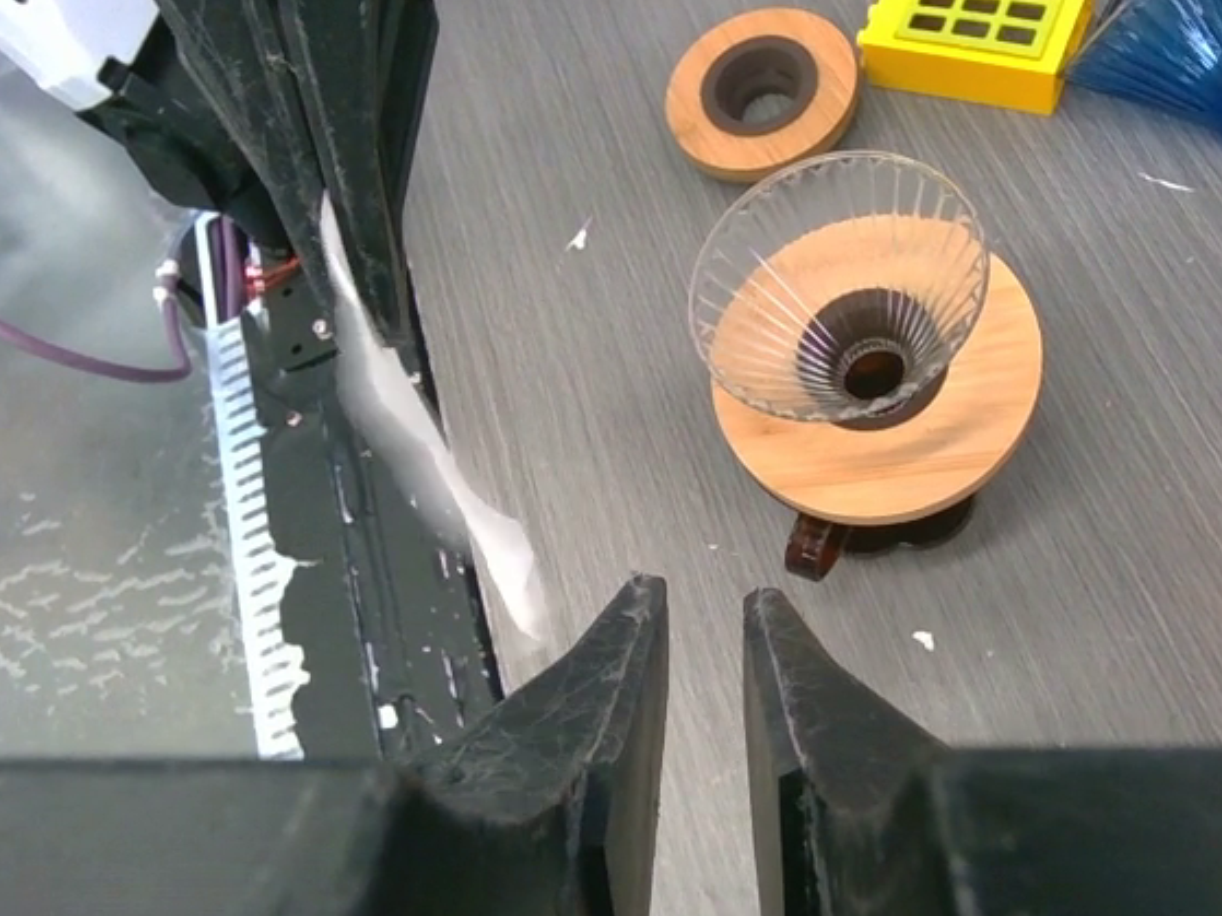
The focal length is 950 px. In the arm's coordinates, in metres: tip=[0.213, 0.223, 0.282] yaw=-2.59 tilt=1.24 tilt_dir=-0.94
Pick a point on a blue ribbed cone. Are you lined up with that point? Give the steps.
Blue ribbed cone: pixel (1179, 53)
Where the gripper would land if lowered straight down: (855, 754)
Error right in the picture ≈ 0.158 m
Error up in the picture ≈ 0.277 m
Picture right, in the arm's axes = (cos(yaw), sin(yaw)) = (cos(-2.59), sin(-2.59)) = (-0.852, -0.524)
Picture up, in the arm's axes = (-sin(yaw), cos(yaw)) = (0.524, -0.852)
Move = error right × picture right + error up × picture up = 0.158 × (-0.852, -0.524) + 0.277 × (0.524, -0.852) = (0.011, -0.319) m
Goal = tip + move = (0.213, 0.223) + (0.011, -0.319) = (0.224, -0.096) m
Length of the move = √(0.011² + (-0.319)²) = 0.319 m
Lined up (within 0.02 m)? 0.319 ≥ 0.02, so no
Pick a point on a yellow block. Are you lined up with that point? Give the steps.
Yellow block: pixel (980, 20)
Where the gripper would land if lowered straight down: (855, 754)
Error right in the picture ≈ 0.082 m
Error up in the picture ≈ 0.334 m
Picture right, in the arm's axes = (cos(yaw), sin(yaw)) = (cos(-2.59), sin(-2.59)) = (-0.852, -0.524)
Picture up, in the arm's axes = (-sin(yaw), cos(yaw)) = (0.524, -0.852)
Move = error right × picture right + error up × picture up = 0.082 × (-0.852, -0.524) + 0.334 × (0.524, -0.852) = (0.105, -0.328) m
Goal = tip + move = (0.213, 0.223) + (0.105, -0.328) = (0.318, -0.105) m
Length of the move = √(0.105² + (-0.328)²) = 0.344 m
Lined up (within 0.02 m)? 0.344 ≥ 0.02, so no
